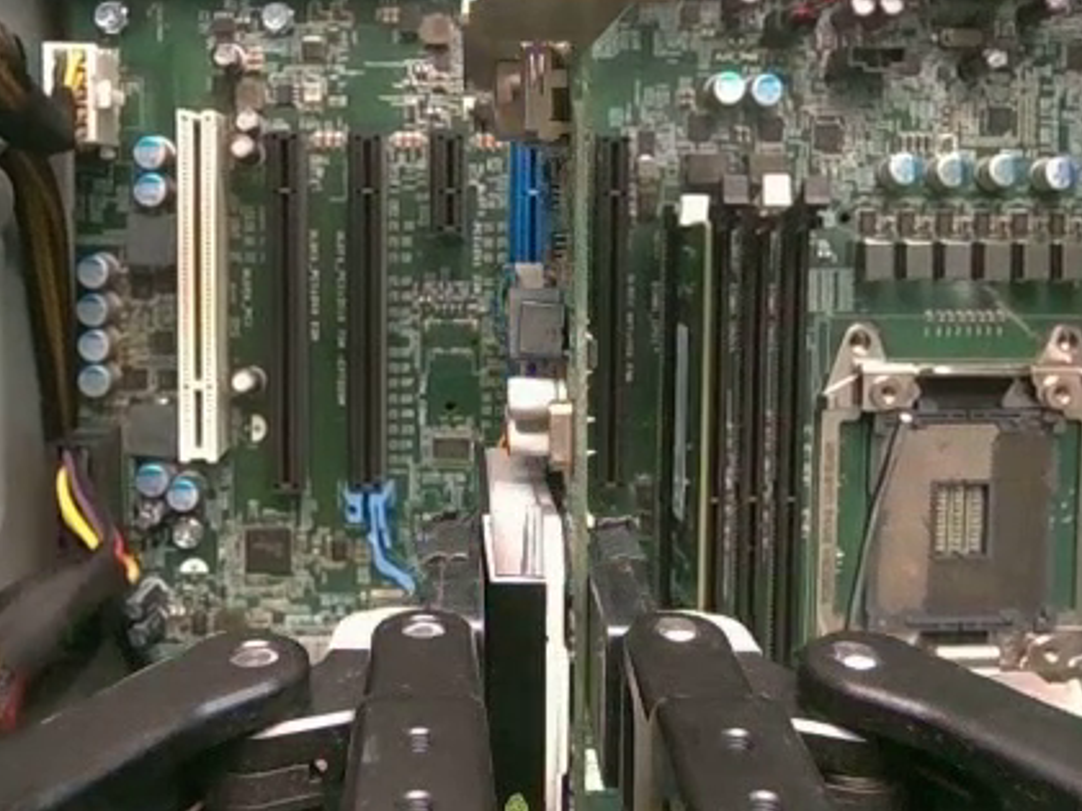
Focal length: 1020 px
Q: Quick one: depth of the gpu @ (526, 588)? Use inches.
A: around 5.2 in
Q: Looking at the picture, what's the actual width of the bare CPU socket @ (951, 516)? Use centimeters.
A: around 4.6 cm
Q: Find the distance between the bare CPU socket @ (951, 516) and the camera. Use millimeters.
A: around 267 mm
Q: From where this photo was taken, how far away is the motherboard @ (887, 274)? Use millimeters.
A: around 257 mm
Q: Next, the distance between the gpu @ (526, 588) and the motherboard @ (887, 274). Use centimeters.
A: around 16.4 cm
